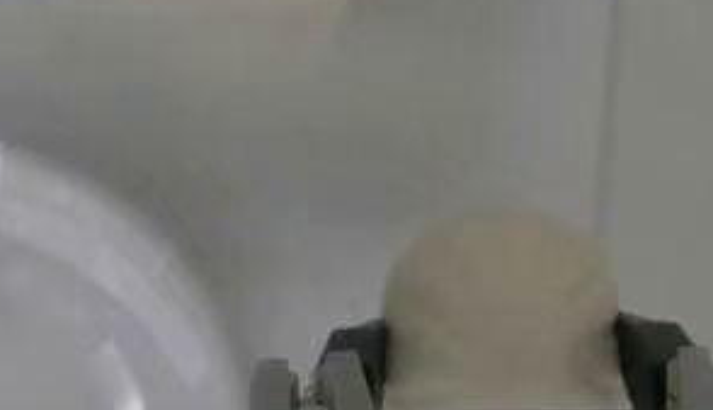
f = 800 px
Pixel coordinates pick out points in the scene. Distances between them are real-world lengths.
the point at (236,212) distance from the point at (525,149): 18.6 centimeters
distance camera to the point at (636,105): 52.8 centimeters
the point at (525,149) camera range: 50.4 centimeters
